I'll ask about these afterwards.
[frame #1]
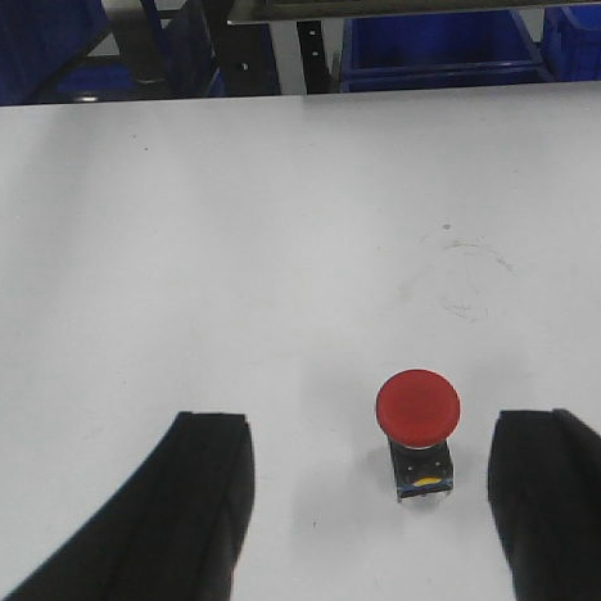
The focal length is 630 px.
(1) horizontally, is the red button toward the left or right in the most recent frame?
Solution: right
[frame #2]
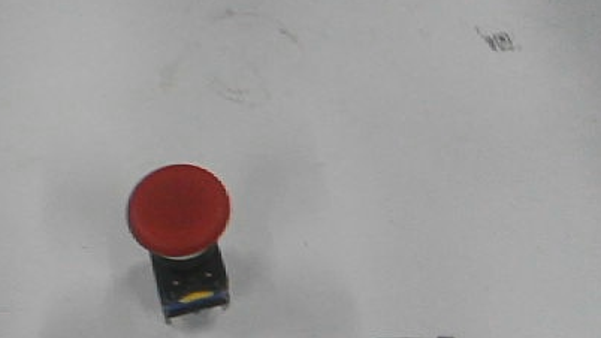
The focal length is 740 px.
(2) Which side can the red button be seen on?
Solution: left
